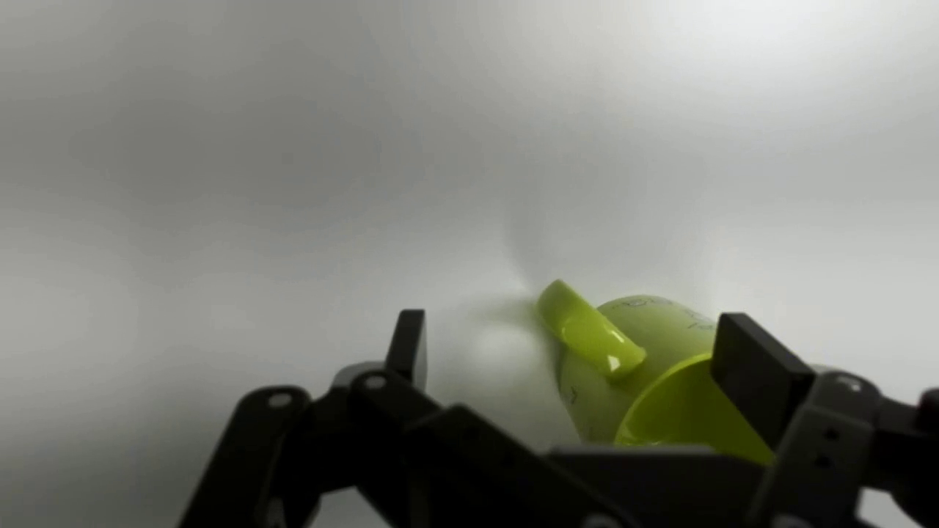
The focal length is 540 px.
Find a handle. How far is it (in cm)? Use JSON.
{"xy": [585, 331], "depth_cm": 21.5}
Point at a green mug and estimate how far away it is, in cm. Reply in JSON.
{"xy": [640, 334], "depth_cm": 22.5}
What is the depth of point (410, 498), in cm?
9.8
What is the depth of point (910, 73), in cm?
25.6
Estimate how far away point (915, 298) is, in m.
0.28
